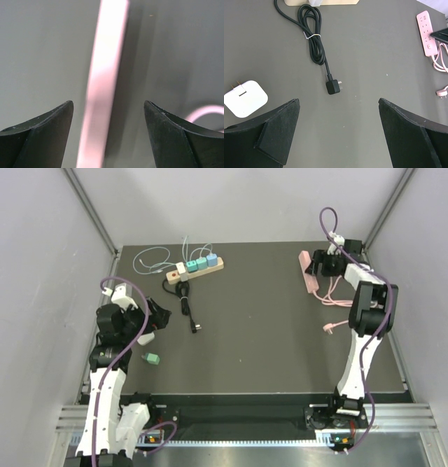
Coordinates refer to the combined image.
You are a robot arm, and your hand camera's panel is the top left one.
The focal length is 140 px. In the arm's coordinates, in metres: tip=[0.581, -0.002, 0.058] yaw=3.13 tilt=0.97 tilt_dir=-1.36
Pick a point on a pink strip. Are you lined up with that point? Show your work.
Pink strip: pixel (101, 87)
Spot straight below the gripper: (108, 103)
Gap right in the image ~ -0.004 m
Gap up in the image ~ 0.018 m
Image right, in the arm's axes = (cos(yaw), sin(yaw)) = (cos(3.13), sin(3.13)) = (-1.000, 0.012)
Image up, in the arm's axes = (-sin(yaw), cos(yaw)) = (-0.012, -1.000)
Move = gap right * image right + gap up * image up = -0.004 * (-1.000, 0.012) + 0.018 * (-0.012, -1.000) = (0.004, -0.018) m
Goal = tip + move = (0.581, -0.002) + (0.004, -0.018) = (0.585, -0.020) m
Length of the move = sqrt(0.004**2 + (-0.018)**2) = 0.018 m
Lined up (within 0.02 m)? 0.018 < 0.02, so yes
